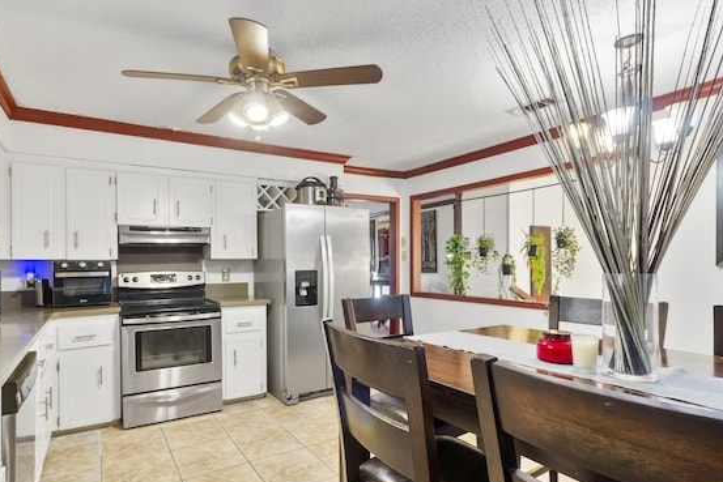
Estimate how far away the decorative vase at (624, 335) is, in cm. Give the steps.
Opposite edges: (632, 276), (631, 380)
Real size ≈ 30.4 cm
Apparent size = √((632 - 631)² + (380 - 276)²) = 104 px
Focal length ≈ 400 px
Distance from the camera = focal length × real size / apparent size = 400 × 30.4 / 104 = 116.9 cm
